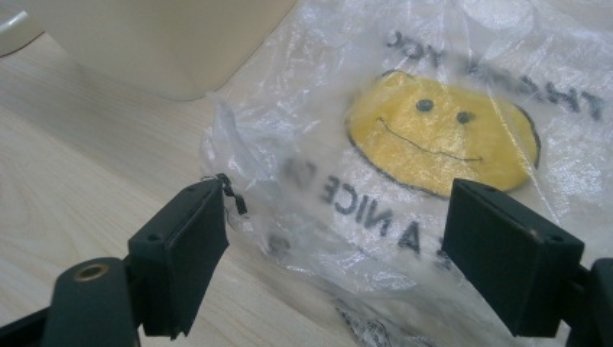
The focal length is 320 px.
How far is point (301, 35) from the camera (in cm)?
21.2
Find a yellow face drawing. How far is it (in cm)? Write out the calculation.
Position in the image: (437, 133)
Opposite edges: (348, 112), (531, 164)
Size in pixels = √((531 - 348)² + (164 - 112)²) = 190 px
Real size ≈ 8.7 cm
Distance = focal length × real size / size in pixels = 320 × 8.7 / 190 = 14.7 cm
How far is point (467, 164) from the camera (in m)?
0.14
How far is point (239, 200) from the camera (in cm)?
12.8
